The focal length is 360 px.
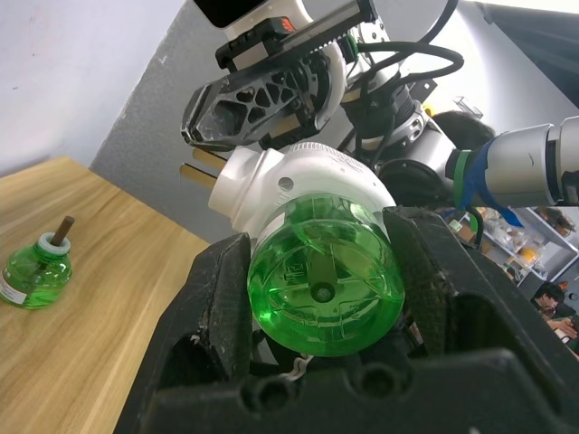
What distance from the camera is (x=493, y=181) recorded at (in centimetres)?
29.0

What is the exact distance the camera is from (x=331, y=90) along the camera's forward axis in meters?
0.182

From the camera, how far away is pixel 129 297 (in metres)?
0.340

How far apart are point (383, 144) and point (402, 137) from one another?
0.019m

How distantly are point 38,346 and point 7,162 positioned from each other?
0.303m

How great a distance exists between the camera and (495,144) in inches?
11.63

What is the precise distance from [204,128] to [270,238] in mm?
74

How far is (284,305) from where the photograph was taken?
101 mm

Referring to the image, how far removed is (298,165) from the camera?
12.2 centimetres

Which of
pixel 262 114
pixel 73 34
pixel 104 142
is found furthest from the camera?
pixel 104 142

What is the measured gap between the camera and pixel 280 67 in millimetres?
165

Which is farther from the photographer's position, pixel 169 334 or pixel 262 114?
pixel 262 114

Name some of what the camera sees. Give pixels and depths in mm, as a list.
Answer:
- green liquid bottle [326,276]: 97 mm

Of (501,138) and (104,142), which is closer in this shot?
(501,138)

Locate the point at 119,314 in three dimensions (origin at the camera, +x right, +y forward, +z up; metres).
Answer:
(-0.152, 0.315, -0.087)

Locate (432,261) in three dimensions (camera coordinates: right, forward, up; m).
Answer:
(0.027, 0.068, -0.009)

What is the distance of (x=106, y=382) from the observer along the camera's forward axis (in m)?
0.253

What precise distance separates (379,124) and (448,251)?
234 millimetres
